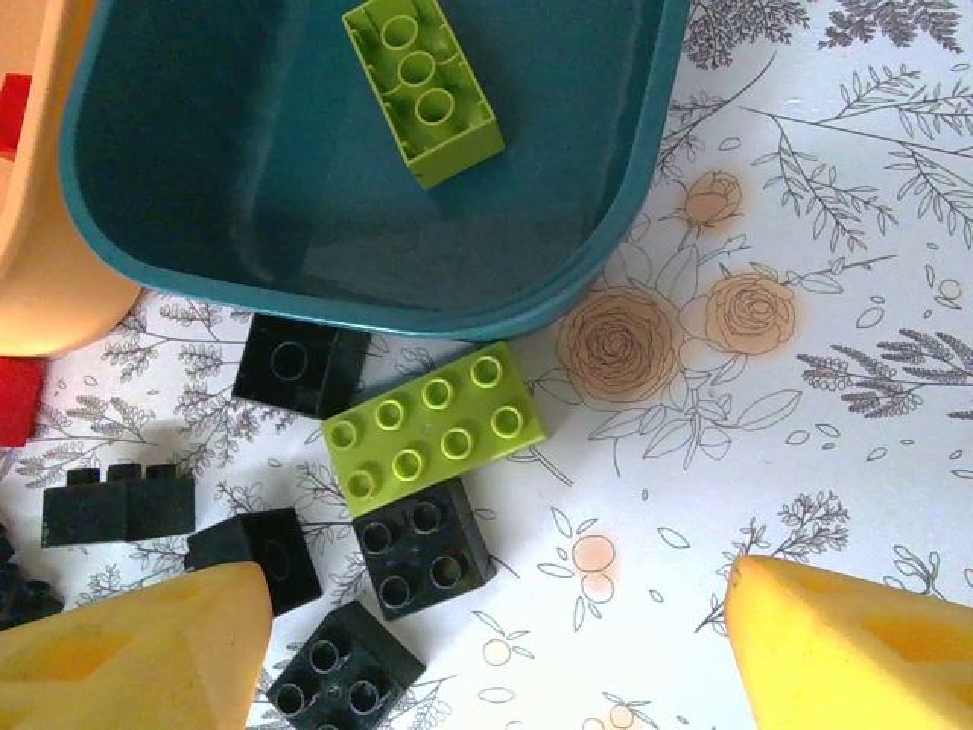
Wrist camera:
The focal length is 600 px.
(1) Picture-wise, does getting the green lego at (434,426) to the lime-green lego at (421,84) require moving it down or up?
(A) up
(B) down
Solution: (A) up
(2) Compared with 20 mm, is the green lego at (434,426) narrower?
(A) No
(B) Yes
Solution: (A) No
